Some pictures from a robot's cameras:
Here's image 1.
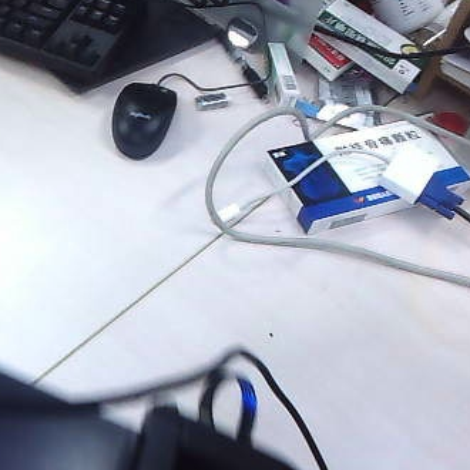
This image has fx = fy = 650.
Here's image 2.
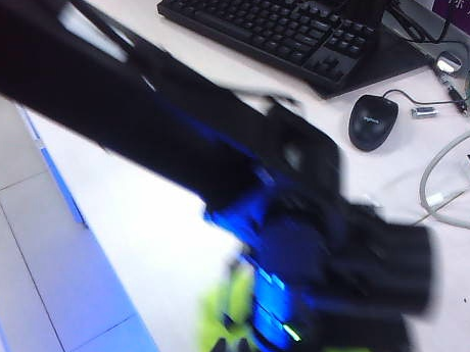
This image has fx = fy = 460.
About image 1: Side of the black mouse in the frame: left.
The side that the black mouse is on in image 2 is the right.
